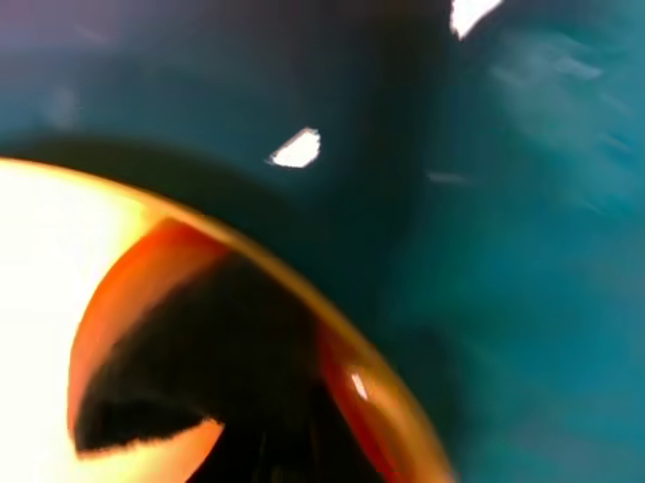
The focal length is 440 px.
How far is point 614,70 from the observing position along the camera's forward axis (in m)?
0.078

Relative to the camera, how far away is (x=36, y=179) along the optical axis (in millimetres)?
91

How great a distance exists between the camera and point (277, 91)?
8.3cm

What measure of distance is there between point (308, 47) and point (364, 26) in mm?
11

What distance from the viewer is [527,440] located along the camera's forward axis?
10.7 centimetres

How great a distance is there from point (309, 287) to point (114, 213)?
0.149 ft

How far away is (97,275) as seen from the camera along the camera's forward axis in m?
0.097

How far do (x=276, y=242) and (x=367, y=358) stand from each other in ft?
0.111

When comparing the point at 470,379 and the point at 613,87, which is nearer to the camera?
the point at 613,87

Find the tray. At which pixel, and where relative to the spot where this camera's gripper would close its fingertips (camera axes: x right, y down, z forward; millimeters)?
(559, 201), offset (53, -42, -8)

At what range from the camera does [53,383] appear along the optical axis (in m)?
0.112

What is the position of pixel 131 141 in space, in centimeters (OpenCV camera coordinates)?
(-4.0, -2.1, 8.8)

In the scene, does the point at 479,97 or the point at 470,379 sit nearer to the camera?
the point at 479,97

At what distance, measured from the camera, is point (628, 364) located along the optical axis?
9.7 centimetres

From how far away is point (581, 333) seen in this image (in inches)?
3.77

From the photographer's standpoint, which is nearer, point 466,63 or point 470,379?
point 466,63

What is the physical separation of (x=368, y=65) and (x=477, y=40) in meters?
0.019

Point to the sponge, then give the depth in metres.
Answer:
(129,295), 0.094 metres

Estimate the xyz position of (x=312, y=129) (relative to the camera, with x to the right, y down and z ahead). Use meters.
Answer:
(-0.002, -0.022, 0.085)
